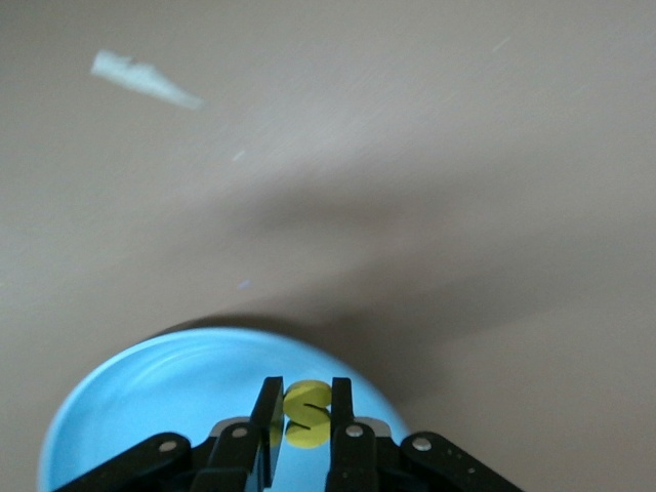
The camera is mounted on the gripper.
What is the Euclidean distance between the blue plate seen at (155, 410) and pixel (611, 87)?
approx. 0.283 meters
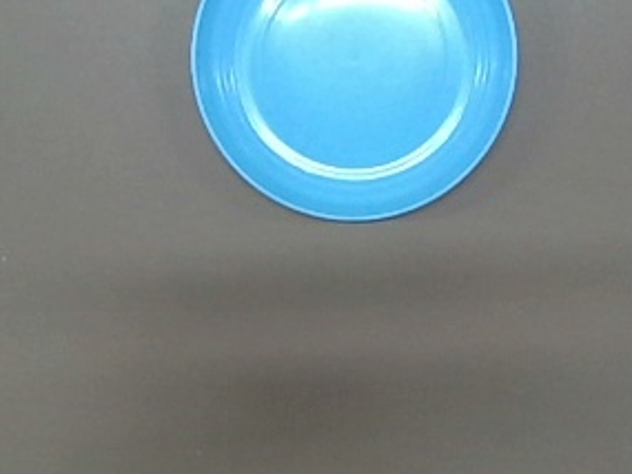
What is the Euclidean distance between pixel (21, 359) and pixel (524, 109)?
approx. 0.370 meters
